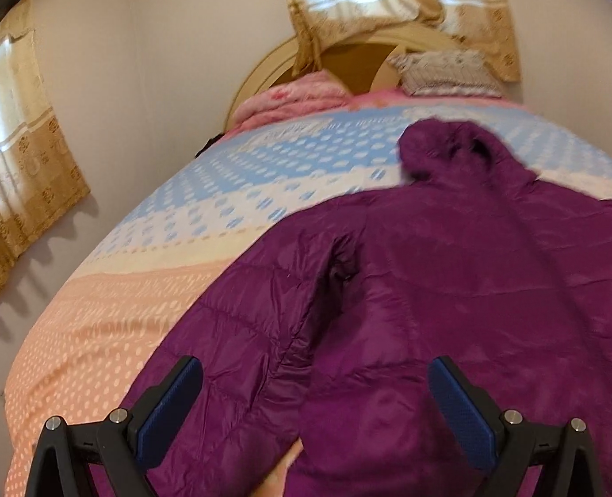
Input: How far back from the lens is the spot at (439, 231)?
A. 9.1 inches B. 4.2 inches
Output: A
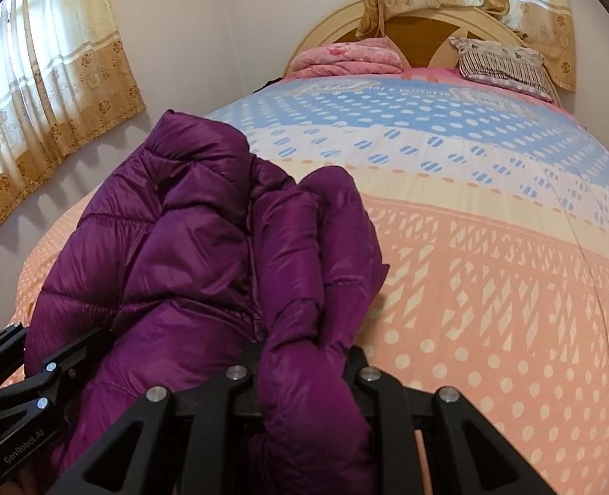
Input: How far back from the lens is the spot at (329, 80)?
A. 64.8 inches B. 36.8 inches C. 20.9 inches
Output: B
